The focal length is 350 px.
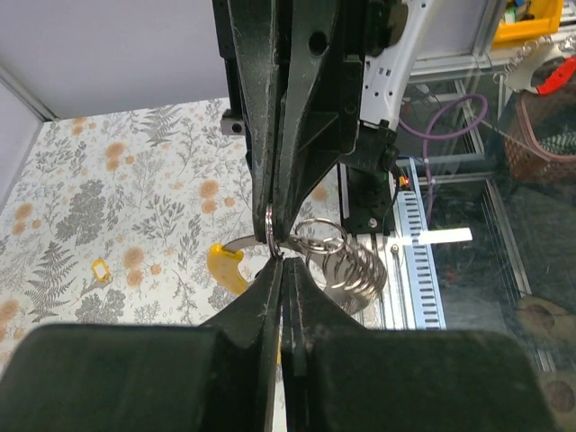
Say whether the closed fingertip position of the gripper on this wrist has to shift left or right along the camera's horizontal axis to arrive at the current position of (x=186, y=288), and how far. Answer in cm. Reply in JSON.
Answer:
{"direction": "left", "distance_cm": 16.5}

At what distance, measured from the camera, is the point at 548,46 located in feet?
2.240

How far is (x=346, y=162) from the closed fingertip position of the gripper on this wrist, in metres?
0.389

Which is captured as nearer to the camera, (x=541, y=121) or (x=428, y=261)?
(x=428, y=261)

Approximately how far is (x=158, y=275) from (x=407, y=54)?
503mm

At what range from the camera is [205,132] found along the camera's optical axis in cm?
73.6

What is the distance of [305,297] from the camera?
0.097 meters

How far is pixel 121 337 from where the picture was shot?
3.3cm

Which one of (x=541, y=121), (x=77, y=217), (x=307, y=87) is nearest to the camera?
(x=307, y=87)

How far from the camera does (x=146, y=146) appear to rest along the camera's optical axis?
29.48 inches

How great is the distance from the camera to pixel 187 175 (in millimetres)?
687

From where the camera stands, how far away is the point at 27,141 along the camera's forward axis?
0.831 meters

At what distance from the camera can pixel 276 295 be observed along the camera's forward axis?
9.9 cm

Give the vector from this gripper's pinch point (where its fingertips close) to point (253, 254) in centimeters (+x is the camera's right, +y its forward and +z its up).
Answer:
(-5.7, 43.2, -3.7)

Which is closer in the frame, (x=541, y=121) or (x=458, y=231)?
(x=458, y=231)

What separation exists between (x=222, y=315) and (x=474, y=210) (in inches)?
22.13

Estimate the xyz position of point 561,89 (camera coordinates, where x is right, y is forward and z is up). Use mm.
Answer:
(504, 643, 244)

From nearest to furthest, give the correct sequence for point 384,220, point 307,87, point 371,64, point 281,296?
1. point 281,296
2. point 307,87
3. point 371,64
4. point 384,220

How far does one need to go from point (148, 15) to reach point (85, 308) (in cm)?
55.9

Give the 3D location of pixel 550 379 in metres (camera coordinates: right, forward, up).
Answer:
(0.321, 0.427, -0.196)

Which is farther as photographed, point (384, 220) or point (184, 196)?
point (184, 196)

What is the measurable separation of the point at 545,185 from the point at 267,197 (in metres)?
0.593

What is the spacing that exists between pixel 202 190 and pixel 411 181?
1.245 ft

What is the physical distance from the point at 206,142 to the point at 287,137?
0.623m

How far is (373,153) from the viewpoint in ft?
1.563

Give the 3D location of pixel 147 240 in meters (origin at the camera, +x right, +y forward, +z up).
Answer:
(-0.258, 0.630, -0.036)

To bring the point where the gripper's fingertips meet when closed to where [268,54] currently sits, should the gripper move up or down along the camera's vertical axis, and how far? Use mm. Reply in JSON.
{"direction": "up", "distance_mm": 87}
